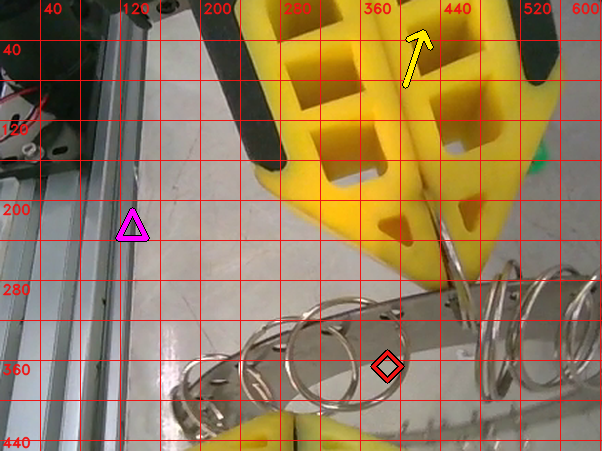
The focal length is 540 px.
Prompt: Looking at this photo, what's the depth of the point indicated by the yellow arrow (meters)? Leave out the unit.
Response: 0.084

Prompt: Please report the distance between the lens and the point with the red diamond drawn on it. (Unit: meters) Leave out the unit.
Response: 0.250

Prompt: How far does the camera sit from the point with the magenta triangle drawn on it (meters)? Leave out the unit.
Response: 0.316

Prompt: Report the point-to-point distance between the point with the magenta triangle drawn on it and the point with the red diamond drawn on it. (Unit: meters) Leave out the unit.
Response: 0.168

